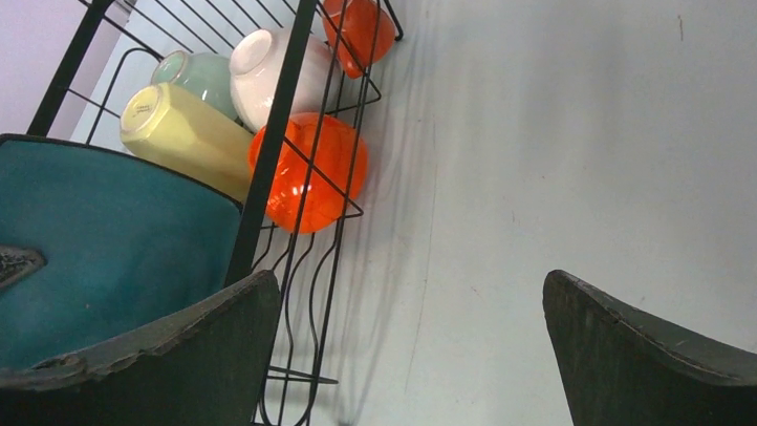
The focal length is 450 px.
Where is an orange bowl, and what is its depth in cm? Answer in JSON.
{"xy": [324, 199], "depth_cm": 36.2}
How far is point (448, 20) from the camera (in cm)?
45.1
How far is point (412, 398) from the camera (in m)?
0.321
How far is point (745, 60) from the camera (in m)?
0.310
